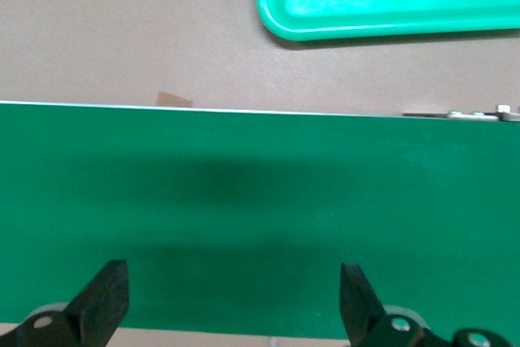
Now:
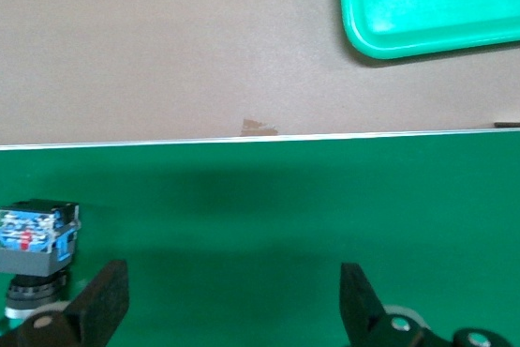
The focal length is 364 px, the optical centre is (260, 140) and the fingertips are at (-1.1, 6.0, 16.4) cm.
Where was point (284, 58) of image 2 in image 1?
[202, 33]
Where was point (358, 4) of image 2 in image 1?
out of view
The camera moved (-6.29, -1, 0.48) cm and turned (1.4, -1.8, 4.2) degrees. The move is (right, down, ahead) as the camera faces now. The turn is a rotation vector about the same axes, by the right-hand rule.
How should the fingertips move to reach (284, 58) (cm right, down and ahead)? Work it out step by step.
Match in image 1: (202, 33)
Lens distortion: small
With the camera's turn undone = (202, 33) rotated by (-1.4, 1.8, -4.2) degrees = (207, 47)
Shift in x = 207 − 284 = -77 px
Pixels from centre = 207 − 260 = -53 px
Depth = (focal length × move right − pixels from centre × move ahead) / shift = (364 × (-6.29) − (-53) × 0.48) / (-77) = (-2289.56 − (-25.44)) / (-77) = -2264.12 / (-77) = 29.4 cm
Right of the camera = (x − centre x) × depth / focal length = (284 − 260) × 29.4 / 364 = 1.9 cm
Down from the camera = (y − centre y) × depth / focal length = (58 − 140) × 29.4 / 364 = -6.6 cm
From the fingertips = (right, down, depth) − fingertips = (1.9, -6.6, 29.4) − (-1.1, 6.0, 16.4) = (3.0, -12.6, 13.0) cm
Between the fingers? no
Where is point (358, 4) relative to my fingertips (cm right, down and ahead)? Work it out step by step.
Match in image 1: out of view, so can't triangulate
Depth ≈ 26.5 cm
Right of the camera = (x − centre x) × depth / focal length = (358 − 260) × 26.5 / 364 = 7.1 cm
Down from the camera = (y − centre y) × depth / focal length = (4 − 140) × 26.5 / 364 = -9.9 cm
From the fingertips = (right, down, depth) − fingertips = (7.1, -9.9, 26.5) − (-1.1, 6.0, 16.4) = (8.2, -15.9, 10.1) cm
Between the fingers? no
